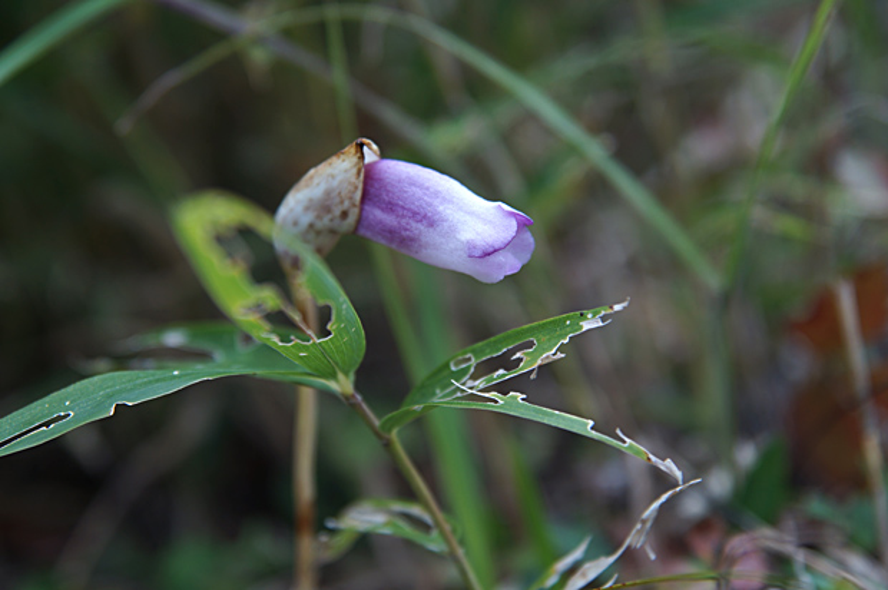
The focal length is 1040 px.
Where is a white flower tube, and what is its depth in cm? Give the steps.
Location: (407, 214)
Endpoints: (295, 188), (533, 245)
Size in pixels = √((533 - 295)² + (245 - 188)²) = 245 px
Physical size ≈ 3.5 cm
Distance from the camera = focal length × physical size / size in pixels = 1040 × 3.5 / 245 = 14.9 cm
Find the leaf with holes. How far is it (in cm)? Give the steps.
Location: (549, 420)
Endpoints: (385, 417), (681, 471)
Size in pixels = √((681 - 385)² + (471 - 417)²) = 301 px
Physical size ≈ 3.8 cm
Distance from the camera = focal length × physical size / size in pixels = 1040 × 3.8 / 301 = 13.1 cm
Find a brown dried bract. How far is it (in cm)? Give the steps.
Location: (327, 198)
Endpoints: (285, 252), (371, 142)
Size in pixels = √((371 - 285)² + (252 - 142)²) = 140 px
Physical size ≈ 2.1 cm
Distance from the camera = focal length × physical size / size in pixels = 1040 × 2.1 / 140 = 15.6 cm
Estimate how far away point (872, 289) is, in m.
0.236
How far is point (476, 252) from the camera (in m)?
0.140
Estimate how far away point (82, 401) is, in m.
0.135
